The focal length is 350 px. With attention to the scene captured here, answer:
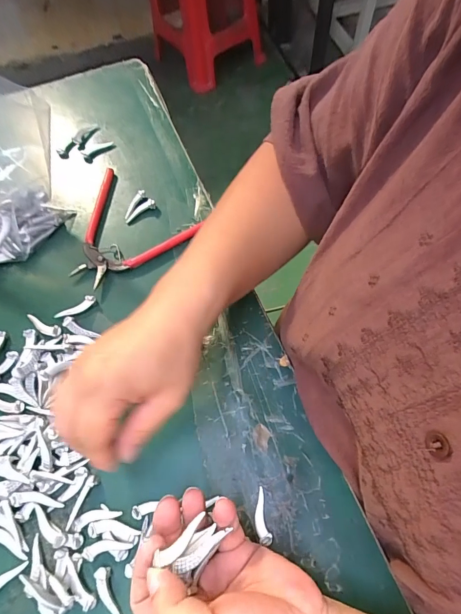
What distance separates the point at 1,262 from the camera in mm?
369

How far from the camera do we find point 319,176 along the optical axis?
0.913 feet

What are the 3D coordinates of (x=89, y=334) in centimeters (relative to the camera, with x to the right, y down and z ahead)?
(-12.7, 2.8, 32.9)

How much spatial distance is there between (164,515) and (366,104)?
29.1cm

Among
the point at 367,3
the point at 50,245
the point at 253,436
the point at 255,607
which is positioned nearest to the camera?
the point at 255,607

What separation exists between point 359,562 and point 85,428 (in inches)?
8.42

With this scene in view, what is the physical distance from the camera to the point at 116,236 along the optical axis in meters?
0.384

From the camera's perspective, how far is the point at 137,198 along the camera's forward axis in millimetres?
392

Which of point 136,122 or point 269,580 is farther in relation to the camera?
point 136,122

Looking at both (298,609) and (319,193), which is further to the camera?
(319,193)

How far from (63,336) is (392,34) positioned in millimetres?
330

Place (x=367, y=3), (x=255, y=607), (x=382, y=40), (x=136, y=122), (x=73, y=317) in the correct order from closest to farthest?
(x=255, y=607) < (x=382, y=40) < (x=73, y=317) < (x=136, y=122) < (x=367, y=3)

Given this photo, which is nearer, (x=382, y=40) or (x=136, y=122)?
(x=382, y=40)

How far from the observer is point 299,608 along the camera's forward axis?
16.9 cm

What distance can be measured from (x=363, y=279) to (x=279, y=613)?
0.617 feet

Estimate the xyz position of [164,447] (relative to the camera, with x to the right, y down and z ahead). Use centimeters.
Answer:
(-5.3, 11.7, 27.9)

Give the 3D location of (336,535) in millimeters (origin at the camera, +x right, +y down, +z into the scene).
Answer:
(79, 171, 235)

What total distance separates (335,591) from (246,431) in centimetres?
12.9

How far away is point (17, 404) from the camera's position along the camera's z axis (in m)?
0.302

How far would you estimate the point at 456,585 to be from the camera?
147 mm

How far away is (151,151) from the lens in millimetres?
434

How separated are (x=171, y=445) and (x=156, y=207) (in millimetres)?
248

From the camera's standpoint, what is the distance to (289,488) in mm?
253
